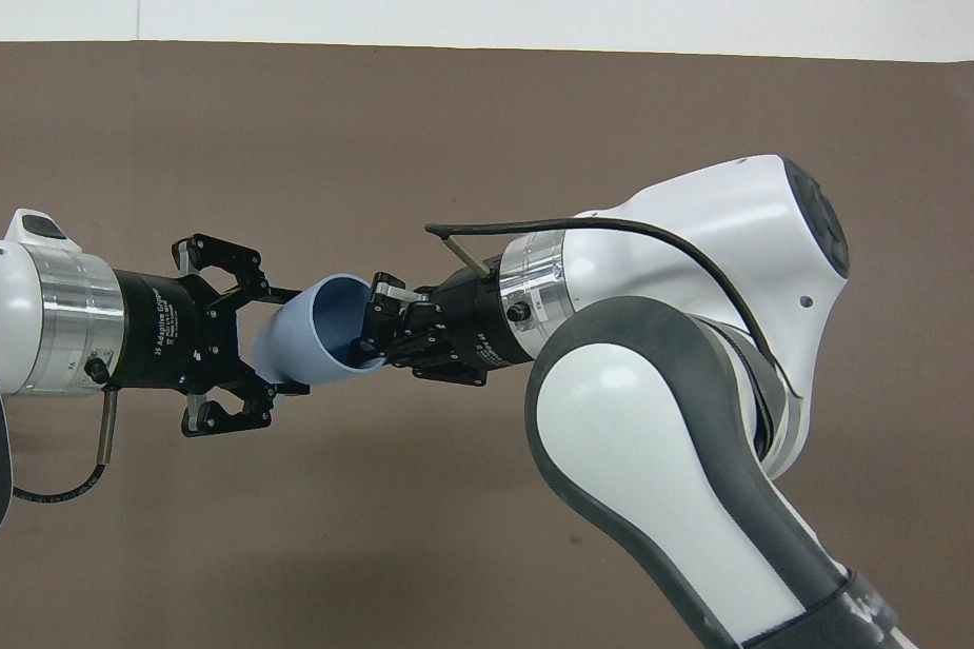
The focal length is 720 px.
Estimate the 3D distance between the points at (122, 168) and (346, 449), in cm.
44.1
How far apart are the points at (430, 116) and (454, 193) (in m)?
0.101
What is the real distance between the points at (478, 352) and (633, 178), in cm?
50.2
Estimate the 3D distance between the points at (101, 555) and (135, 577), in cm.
4.6
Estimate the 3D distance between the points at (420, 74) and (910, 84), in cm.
60.6
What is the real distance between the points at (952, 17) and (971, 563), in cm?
66.7
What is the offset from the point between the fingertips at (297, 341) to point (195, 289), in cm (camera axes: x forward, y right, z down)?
-8.6, -5.3, -3.2
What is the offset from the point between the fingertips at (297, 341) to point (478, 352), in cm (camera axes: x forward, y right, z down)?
-10.1, 14.3, 1.2
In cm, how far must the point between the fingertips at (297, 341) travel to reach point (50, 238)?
19.8
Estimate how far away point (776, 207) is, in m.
0.344
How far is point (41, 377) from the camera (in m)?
0.394
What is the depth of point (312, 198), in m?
0.877
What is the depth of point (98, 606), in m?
0.818
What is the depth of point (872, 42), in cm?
89.0
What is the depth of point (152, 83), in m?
0.880
